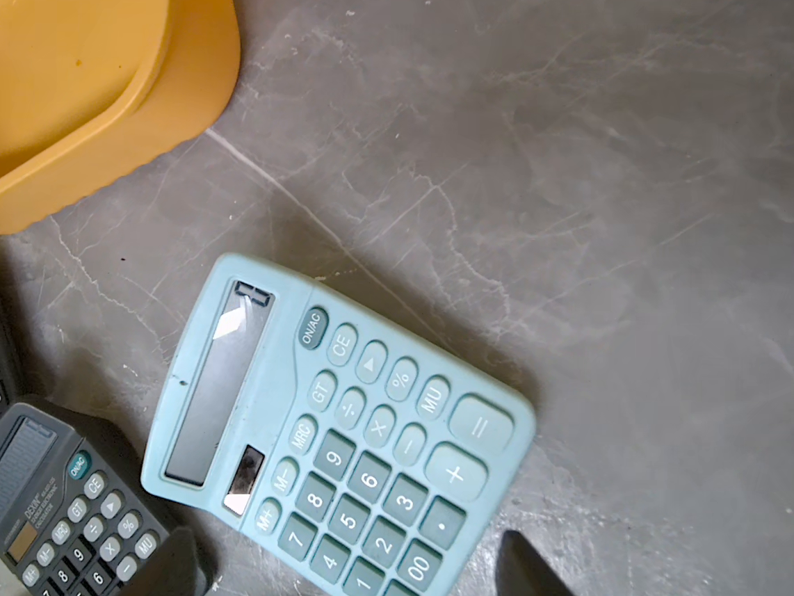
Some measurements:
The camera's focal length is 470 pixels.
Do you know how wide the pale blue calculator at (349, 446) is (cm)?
That'd be about 15 cm.

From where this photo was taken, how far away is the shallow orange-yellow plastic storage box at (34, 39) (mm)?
299 mm, roughly.

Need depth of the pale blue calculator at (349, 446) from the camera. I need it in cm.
20 cm from the camera.

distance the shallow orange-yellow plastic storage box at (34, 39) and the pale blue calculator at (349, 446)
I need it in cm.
My estimate is 31 cm.

